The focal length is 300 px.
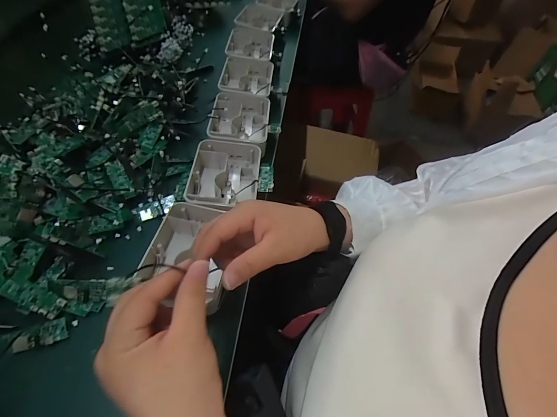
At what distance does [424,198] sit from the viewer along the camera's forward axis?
37.6 cm

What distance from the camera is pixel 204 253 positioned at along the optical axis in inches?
10.72

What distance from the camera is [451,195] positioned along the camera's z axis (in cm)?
27.2

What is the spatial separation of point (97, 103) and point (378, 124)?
144.9 cm

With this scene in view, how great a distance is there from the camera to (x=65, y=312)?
33.9cm

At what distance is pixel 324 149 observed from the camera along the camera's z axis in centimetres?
106.1

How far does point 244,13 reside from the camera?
737mm

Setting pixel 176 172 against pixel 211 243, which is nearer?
pixel 211 243

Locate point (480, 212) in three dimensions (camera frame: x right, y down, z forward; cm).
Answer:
(15.5, 0.3, 22.8)

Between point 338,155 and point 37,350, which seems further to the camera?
point 338,155

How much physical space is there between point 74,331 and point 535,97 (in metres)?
2.264

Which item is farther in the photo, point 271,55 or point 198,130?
point 271,55

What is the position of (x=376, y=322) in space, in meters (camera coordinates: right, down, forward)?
(0.078, 0.091, 0.238)

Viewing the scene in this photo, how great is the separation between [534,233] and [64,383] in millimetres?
442

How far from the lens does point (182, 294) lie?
0.225m

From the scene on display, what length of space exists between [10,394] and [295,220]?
1.122ft

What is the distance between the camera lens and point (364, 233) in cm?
33.9

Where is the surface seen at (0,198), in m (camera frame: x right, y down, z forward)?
(-0.306, -0.011, 0.329)

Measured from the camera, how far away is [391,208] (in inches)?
13.90

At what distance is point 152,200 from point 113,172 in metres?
0.070

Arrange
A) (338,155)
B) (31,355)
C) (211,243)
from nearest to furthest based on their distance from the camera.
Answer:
(211,243), (31,355), (338,155)

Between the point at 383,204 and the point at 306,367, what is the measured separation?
0.206 metres

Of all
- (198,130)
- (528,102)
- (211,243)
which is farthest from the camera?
(528,102)
